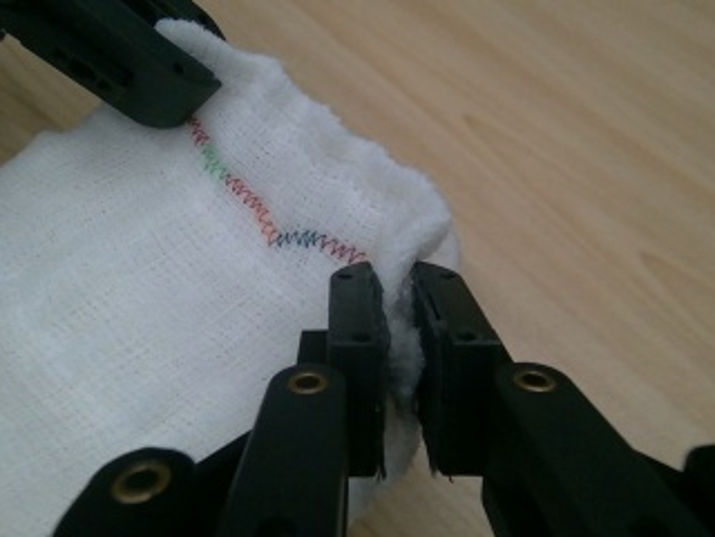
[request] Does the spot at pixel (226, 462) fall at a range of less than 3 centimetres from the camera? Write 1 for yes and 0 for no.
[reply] 0
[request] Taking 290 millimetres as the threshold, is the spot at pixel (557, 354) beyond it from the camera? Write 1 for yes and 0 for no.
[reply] 0
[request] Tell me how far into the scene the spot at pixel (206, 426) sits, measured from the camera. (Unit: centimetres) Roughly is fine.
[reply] 9 centimetres
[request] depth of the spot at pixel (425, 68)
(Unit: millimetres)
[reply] 188 millimetres
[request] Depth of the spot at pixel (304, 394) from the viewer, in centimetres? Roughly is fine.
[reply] 6 centimetres
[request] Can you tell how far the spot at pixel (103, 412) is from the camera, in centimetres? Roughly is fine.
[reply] 9 centimetres
